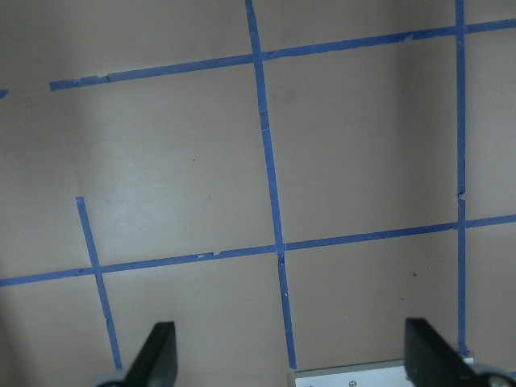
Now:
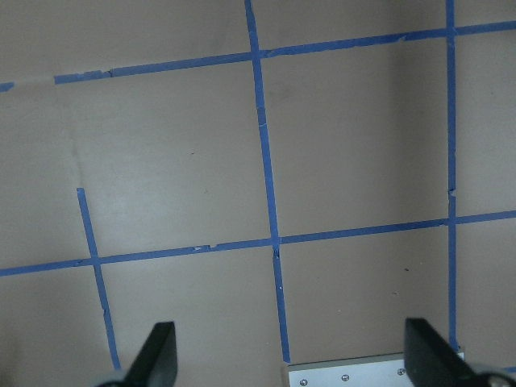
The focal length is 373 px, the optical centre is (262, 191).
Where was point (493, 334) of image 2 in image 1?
[503, 339]
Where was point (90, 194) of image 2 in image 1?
[90, 203]
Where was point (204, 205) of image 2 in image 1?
[206, 212]
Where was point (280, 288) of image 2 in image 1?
[286, 295]
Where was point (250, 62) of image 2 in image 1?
[252, 64]
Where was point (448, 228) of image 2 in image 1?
[458, 232]
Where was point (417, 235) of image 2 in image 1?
[425, 240]
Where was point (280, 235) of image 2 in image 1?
[285, 241]
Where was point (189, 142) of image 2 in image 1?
[190, 148]
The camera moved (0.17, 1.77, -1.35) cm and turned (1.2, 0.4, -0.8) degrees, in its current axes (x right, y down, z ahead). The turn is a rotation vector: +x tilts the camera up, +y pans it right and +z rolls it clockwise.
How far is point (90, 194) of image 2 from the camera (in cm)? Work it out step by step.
Match in image 1: (90, 203)
Lens distortion: small
Without the rotation = (90, 203) rotated by (-1.2, -0.4, 0.8) degrees = (86, 208)
Shift in y = 208 - 194 = 14 px
Pixels from centre = 208 - 191 = 17 px
Depth = (focal length * move down - pixels from centre * move ahead) / shift = (373 * 1.77 - 17 * (-1.35)) / 14 = (660.21 - (-22.95)) / 14 = 683.16 / 14 = 48.8 cm
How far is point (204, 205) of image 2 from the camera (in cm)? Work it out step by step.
Match in image 1: (206, 212)
Lens distortion: small
Without the rotation = (206, 212) rotated by (-1.2, -0.4, 0.8) degrees = (203, 219)
Shift in y = 219 - 205 = 14 px
Pixels from centre = 219 - 191 = 28 px
Depth = (focal length * move down - pixels from centre * move ahead) / shift = (373 * 1.77 - 28 * (-1.35)) / 14 = (660.21 - (-37.8)) / 14 = 698.01 / 14 = 49.9 cm
